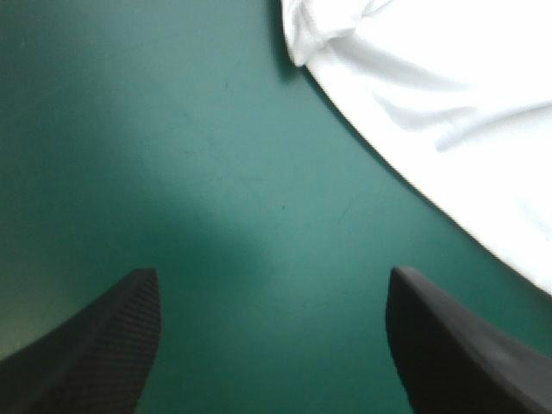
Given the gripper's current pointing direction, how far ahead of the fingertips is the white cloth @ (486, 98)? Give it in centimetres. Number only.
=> 18.8
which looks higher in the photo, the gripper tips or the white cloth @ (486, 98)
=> the white cloth @ (486, 98)
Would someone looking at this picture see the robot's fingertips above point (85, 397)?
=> yes
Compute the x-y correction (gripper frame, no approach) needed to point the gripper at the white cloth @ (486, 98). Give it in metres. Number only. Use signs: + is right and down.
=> [0.142, -0.024]
